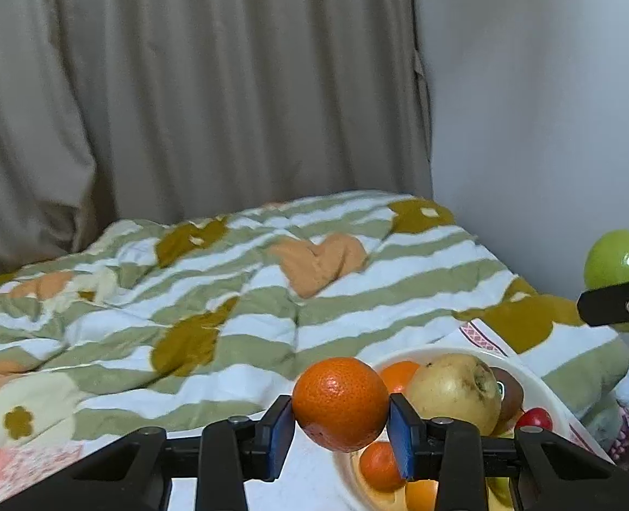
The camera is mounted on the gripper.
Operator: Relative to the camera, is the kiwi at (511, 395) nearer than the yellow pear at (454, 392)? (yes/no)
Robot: no
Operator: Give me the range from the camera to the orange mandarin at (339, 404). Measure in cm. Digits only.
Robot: 12.9
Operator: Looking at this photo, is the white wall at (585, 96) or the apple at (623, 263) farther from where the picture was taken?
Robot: white wall
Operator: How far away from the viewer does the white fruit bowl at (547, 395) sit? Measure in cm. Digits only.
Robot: 28.8
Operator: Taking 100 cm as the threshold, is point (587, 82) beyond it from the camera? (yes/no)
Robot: no
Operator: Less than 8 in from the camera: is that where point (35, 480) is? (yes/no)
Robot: no
